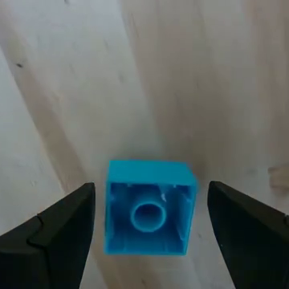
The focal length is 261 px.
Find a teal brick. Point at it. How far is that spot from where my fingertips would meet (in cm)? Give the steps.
Where the fingertips would meet: at (154, 192), depth ~ 11.0 cm
Teal brick: at (149, 206), depth ~ 9.8 cm
Ahead = object depth - fingertip depth = 9.8 - 11.0 = -1.2 cm
Right of the fingertips ~ -0.3 cm
Down from the fingertips ~ 0.3 cm
Distance = sqrt(ahead**2 + right**2 + down**2) = sqrt((-1.2)**2 + (-0.3)**2 + 0.3**2) = 1.3 cm
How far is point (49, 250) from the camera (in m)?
0.060
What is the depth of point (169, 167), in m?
0.103
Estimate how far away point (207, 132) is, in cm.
11.1
